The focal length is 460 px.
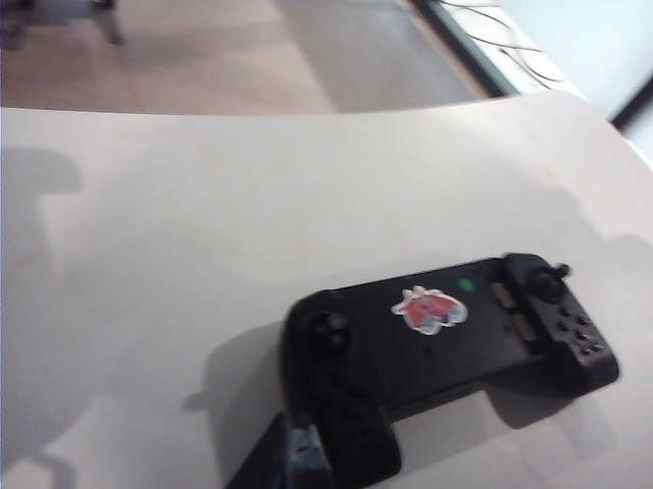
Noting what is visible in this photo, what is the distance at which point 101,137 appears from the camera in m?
0.350

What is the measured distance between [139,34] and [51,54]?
297mm

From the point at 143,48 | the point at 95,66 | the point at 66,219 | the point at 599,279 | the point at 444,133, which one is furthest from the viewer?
the point at 143,48

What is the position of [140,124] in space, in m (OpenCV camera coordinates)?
(-0.154, -0.096, 0.369)

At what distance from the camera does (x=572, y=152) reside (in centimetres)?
51.8

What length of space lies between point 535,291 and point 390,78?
5.474 ft

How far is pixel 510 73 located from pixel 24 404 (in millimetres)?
2117

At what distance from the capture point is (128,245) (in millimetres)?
305

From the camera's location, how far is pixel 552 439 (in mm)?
307

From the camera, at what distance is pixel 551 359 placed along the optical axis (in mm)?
308

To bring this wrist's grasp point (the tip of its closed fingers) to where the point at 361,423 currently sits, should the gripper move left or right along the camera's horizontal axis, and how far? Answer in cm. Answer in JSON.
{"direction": "right", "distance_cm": 2.3}

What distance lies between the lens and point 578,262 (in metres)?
0.415

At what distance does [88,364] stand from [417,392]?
183 mm

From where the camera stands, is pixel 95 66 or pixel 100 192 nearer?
pixel 100 192

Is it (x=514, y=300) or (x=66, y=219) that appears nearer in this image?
(x=66, y=219)

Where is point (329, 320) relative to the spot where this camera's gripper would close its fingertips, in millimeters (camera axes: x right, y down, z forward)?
(6, 5, 171)

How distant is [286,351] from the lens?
0.892ft

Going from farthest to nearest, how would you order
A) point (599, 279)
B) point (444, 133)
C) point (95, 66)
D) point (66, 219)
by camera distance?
point (95, 66), point (444, 133), point (599, 279), point (66, 219)

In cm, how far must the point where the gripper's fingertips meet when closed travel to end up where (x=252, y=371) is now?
19.2

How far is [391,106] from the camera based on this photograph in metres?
1.736

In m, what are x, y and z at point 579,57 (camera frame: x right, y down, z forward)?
(0.853, -0.660, 1.627)

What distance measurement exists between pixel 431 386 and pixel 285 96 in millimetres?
1482

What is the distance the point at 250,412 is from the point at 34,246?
0.168 meters

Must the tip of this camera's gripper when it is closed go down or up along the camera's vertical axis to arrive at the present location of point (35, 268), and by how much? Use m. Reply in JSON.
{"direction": "up", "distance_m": 0.024}

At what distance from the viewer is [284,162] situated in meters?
0.389

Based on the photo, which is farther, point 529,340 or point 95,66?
point 95,66

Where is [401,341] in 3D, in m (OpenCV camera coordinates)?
(0.040, 0.058, 0.280)
